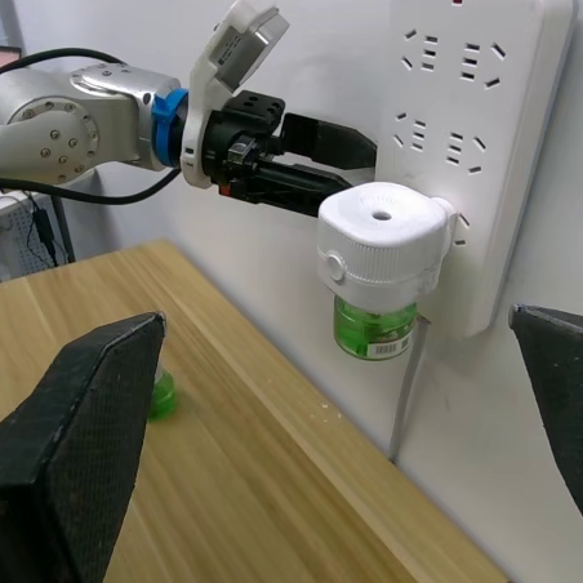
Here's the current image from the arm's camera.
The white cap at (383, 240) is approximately 5.8cm in width.
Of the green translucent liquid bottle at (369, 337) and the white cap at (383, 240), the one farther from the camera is the green translucent liquid bottle.
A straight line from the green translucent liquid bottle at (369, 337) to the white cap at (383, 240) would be 5.6cm long.
